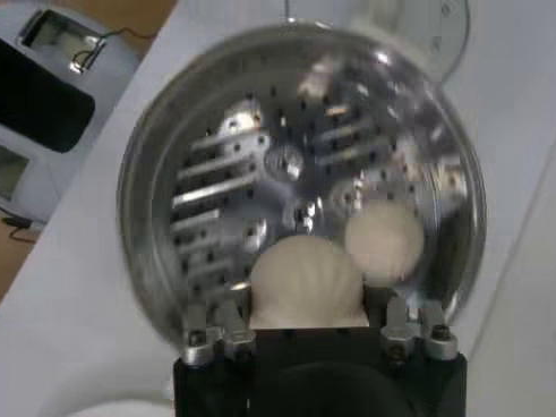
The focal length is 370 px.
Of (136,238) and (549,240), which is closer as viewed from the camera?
(136,238)

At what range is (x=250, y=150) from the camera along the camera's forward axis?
0.357m

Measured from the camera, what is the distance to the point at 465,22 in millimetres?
583

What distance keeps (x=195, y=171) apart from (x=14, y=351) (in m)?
0.352

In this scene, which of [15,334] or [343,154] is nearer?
[343,154]

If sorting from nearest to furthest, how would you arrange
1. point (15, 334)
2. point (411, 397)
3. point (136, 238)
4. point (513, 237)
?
point (411, 397) → point (136, 238) → point (15, 334) → point (513, 237)

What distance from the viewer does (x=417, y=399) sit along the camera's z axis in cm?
12.8

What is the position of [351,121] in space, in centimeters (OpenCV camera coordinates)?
(7.2, -8.4, 35.9)

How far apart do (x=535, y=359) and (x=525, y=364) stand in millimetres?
16

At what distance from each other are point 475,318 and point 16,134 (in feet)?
3.692

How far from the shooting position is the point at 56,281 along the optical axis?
48.9cm

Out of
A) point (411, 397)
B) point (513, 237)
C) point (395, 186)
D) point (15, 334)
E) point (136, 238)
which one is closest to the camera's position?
point (411, 397)

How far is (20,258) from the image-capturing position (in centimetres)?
111.2

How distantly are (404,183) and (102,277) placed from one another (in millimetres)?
393

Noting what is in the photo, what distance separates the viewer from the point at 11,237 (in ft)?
3.603

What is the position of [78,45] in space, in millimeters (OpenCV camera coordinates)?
(-575, -470, 1113)

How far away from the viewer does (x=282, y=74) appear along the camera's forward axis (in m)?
0.348

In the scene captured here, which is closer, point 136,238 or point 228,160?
point 136,238

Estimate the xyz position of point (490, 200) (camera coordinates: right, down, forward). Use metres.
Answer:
(0.326, -0.013, 0.550)

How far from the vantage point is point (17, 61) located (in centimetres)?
85.1

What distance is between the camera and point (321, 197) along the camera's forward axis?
355mm

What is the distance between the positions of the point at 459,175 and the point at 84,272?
45.9 centimetres
